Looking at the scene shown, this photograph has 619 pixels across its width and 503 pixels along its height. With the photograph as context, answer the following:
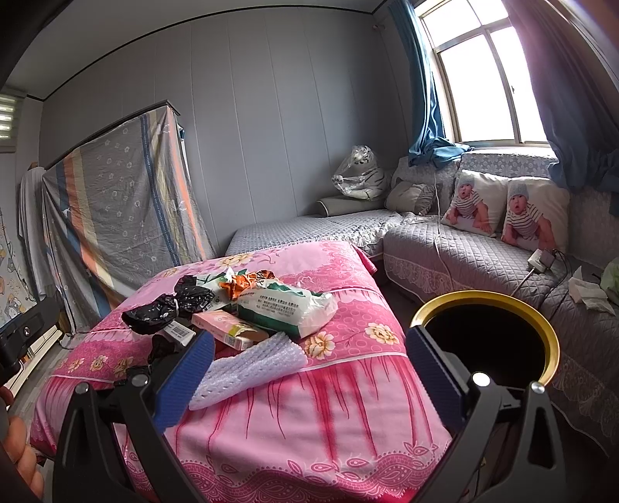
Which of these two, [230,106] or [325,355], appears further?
[230,106]

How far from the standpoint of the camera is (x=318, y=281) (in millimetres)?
492

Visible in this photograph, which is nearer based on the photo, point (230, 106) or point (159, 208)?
point (159, 208)

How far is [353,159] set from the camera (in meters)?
1.89

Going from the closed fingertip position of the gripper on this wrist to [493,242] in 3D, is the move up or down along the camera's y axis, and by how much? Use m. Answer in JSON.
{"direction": "up", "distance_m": 0.137}

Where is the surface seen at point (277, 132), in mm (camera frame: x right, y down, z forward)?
(-303, -1213, 1956)

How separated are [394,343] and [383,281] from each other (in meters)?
1.25

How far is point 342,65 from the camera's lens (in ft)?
6.05

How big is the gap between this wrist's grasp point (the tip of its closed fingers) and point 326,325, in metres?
0.22

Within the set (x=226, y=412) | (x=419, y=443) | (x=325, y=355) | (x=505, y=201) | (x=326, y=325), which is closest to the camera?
(x=419, y=443)

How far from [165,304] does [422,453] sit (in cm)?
36.5

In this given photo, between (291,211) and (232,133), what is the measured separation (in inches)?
37.08

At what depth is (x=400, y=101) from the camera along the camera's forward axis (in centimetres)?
205.3

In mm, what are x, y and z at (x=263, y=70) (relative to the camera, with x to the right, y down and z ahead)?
(-448, -1870, 1708)

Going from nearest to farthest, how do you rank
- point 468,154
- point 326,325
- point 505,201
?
point 326,325 < point 505,201 < point 468,154

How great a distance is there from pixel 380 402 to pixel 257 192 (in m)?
2.12

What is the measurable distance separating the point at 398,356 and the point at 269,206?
2048 mm

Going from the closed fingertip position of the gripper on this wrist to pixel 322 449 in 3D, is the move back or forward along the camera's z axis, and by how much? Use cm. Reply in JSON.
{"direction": "forward", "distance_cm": 3.1}

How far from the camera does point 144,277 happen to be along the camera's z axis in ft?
4.97

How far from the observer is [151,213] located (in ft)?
4.68

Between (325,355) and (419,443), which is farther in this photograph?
(325,355)

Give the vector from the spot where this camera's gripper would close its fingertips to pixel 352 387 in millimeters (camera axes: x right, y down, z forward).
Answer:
(44, 96, 97)

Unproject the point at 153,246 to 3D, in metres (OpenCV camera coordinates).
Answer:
(-1.159, -0.124, 1.490)

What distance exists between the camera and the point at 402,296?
55.23 inches

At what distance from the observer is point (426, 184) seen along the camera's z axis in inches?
64.13

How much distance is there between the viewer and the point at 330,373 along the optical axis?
0.825 ft

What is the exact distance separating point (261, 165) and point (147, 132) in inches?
42.46
